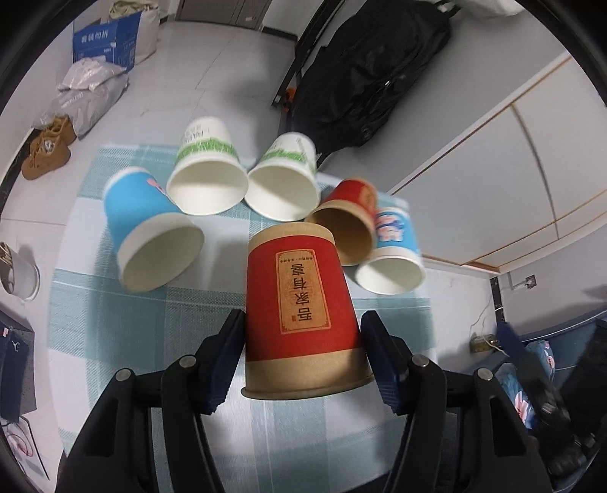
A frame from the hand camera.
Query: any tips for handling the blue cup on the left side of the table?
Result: Grip it lightly around the sides so the thin wall doesn't get crushed.
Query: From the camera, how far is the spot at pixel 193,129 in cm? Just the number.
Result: 18.0
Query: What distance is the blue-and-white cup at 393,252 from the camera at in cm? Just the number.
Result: 20.7
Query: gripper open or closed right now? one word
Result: Open
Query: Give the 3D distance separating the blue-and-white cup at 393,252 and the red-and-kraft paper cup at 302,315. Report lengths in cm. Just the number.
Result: 14.0
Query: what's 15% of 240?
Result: 15% of 240 is 36.
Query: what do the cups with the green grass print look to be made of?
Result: They look like they're made of paper.
